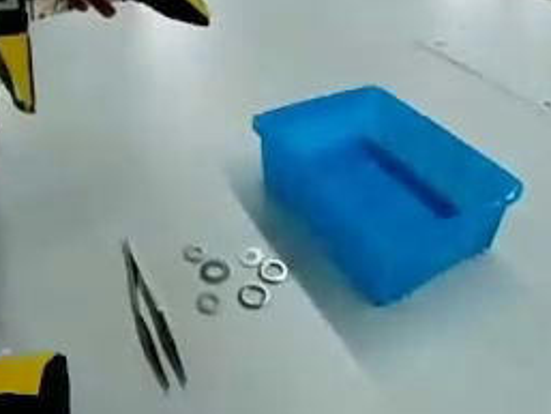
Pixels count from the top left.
**For point column 133, row 110 and point column 140, row 322, how much farther from the camera is the first? In cm, please. Just the number.**
19.7

**How far from the camera would you say point column 245, row 286 is? In cm, please. Just the number.**
27.9

**the camera and point column 140, row 91 more than 38 cm apart?**
Yes.

**Is point column 241, row 320 more than 10 cm from where the picture was taken?**
Yes.

**Okay, point column 133, row 247 versus point column 449, row 380: which one's closer to the camera?**
point column 449, row 380

